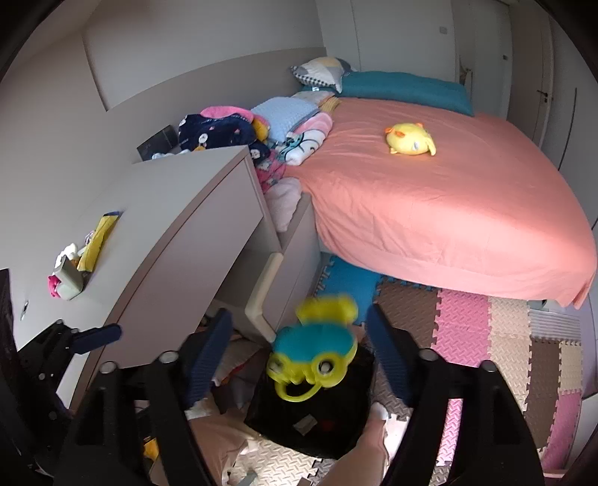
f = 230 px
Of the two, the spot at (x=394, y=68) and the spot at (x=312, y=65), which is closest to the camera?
The spot at (x=312, y=65) is closer.
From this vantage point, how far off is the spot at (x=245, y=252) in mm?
I'd say 654 millimeters.
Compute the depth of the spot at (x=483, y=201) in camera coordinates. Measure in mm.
Close to 582 millimeters.
